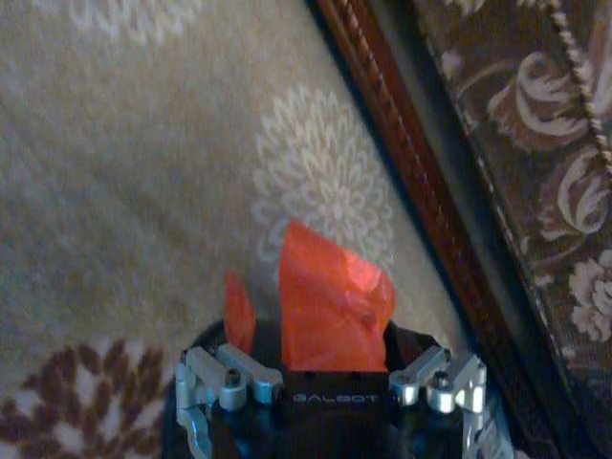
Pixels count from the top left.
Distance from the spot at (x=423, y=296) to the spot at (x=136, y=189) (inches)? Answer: 29.6 in.
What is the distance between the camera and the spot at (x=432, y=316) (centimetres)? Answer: 91.3 cm.
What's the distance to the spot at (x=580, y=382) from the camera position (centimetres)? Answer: 73.6 cm.
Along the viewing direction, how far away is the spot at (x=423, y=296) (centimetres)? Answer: 89.2 cm.
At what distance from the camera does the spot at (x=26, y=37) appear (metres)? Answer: 0.369 m.
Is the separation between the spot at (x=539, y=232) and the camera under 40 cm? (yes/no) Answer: No.
